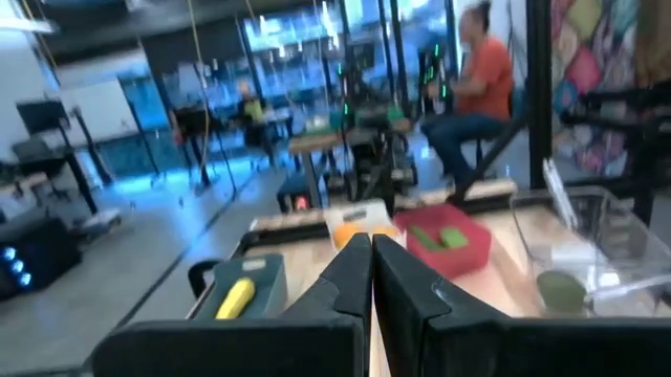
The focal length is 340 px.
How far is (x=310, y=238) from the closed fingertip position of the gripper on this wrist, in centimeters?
76.4

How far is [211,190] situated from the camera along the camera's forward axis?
459.1 cm

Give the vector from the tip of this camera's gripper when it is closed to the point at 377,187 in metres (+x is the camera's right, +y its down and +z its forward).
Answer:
(0.063, -0.027, 0.531)

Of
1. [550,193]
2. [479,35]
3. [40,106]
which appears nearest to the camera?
[550,193]

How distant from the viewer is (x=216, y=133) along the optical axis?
4.388 metres

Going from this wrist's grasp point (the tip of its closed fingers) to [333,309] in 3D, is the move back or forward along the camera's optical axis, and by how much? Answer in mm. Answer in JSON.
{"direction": "back", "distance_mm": 48}

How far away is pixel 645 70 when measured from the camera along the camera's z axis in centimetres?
227.8

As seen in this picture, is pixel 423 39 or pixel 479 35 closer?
pixel 479 35

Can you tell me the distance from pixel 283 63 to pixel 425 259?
13.438 ft

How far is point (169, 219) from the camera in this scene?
3964 millimetres

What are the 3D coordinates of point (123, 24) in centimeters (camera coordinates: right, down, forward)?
(-262.0, -203.8, 407.6)

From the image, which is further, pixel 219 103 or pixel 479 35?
pixel 219 103

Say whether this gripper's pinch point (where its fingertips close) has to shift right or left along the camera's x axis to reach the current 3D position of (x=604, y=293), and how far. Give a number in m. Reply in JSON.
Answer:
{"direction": "right", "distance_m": 0.338}

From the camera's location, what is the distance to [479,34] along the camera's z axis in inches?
86.44

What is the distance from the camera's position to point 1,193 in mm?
2855

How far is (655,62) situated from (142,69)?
5.018 m

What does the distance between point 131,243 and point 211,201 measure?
1019mm

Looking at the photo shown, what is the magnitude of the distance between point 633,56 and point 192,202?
14.979 feet

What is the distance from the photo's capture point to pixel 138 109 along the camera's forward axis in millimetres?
4327

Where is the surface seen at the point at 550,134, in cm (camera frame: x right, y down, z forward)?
(46.3, -12.6, 73.5)

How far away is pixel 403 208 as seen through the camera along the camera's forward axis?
0.842 meters

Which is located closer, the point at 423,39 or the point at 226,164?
the point at 423,39

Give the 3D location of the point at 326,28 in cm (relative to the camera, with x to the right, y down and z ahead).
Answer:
(-15.1, -198.4, 409.8)

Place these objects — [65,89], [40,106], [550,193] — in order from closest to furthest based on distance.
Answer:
1. [550,193]
2. [40,106]
3. [65,89]

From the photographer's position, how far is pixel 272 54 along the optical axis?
418.6 cm

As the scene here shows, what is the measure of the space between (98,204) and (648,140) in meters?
5.380

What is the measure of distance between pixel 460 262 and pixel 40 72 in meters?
5.423
